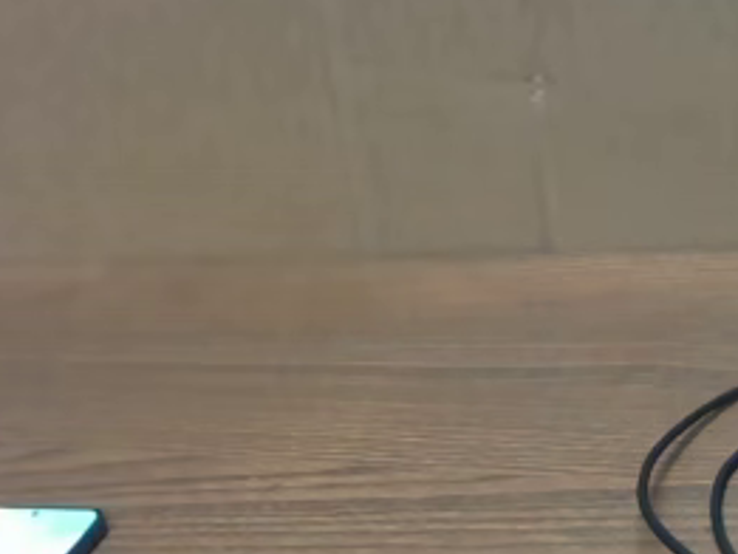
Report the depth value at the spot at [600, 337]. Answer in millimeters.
523 millimetres

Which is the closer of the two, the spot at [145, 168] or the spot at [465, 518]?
The spot at [465, 518]

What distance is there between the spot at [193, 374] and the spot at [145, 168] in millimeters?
241 millimetres

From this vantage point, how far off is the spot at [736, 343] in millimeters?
484 millimetres

